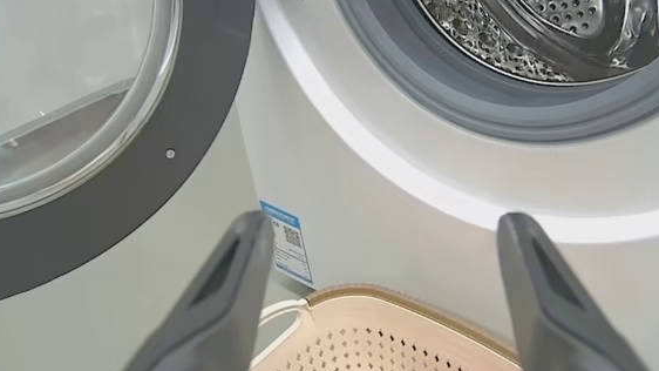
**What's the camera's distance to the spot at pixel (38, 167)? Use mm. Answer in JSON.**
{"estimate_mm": 409}

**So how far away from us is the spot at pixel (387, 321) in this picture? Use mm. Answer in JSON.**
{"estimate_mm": 540}

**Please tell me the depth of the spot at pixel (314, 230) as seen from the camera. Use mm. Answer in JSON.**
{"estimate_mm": 640}

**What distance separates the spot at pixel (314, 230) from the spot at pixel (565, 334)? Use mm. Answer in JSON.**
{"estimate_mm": 562}

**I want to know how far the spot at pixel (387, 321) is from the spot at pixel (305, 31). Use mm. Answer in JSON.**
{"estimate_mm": 279}

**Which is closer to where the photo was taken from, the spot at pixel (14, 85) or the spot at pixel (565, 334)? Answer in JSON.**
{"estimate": "spot at pixel (565, 334)"}

